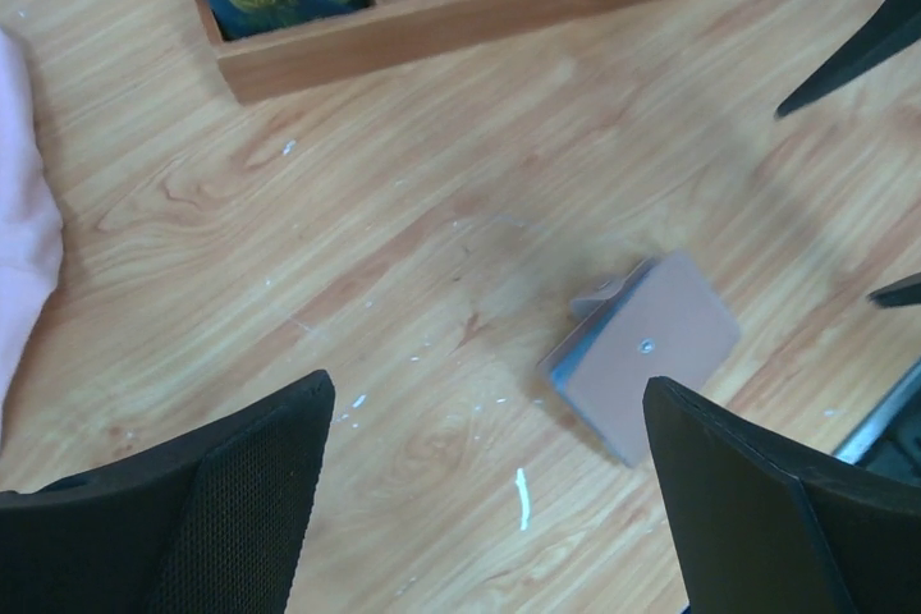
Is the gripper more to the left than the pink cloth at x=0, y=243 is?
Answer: No.
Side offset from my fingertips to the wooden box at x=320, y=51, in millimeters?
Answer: Should be 96 mm to the left.
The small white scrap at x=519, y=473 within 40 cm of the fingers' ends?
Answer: Yes.
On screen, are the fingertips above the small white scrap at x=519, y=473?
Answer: Yes.
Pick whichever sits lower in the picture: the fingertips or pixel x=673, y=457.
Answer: In the picture, pixel x=673, y=457 appears lower than the fingertips.
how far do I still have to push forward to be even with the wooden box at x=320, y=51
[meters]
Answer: 0.216 m more.
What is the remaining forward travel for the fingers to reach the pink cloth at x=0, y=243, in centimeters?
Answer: 10.7 cm or so.
